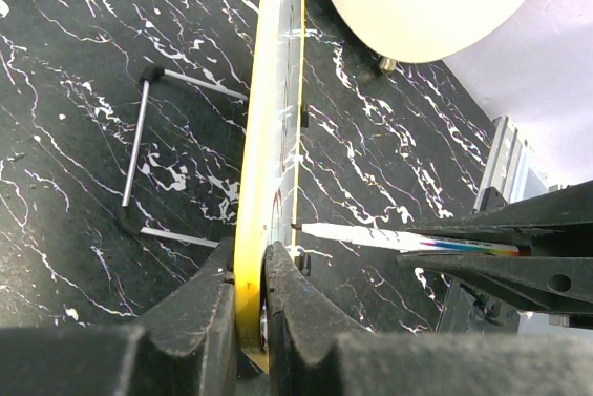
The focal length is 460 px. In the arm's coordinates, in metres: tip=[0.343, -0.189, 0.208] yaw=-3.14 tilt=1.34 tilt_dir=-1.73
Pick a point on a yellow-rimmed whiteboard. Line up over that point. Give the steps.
Yellow-rimmed whiteboard: at (270, 168)
Going straight down, the gripper lands at: (86, 320)
Gap right in the image ~ -0.012 m (measured parallel to the ground, though from here the point appears right of the landing spot)
Gap up in the image ~ 0.014 m
Image right, in the arm's axes = (cos(yaw), sin(yaw)) = (cos(-3.14), sin(-3.14)) = (-1.000, -0.002)
Image up, in the arm's axes = (-sin(yaw), cos(yaw)) = (0.002, -1.000)
Move = gap right * image right + gap up * image up = -0.012 * (-1.000, -0.002) + 0.014 * (0.002, -1.000) = (0.012, -0.014) m
New position = tip + move = (0.343, -0.189) + (0.012, -0.014) = (0.355, -0.203) m
Distance to move = sqrt(0.012**2 + (-0.014)**2) = 0.018 m
Lined up to begin with (within 0.02 m)? 0.018 < 0.02, so yes
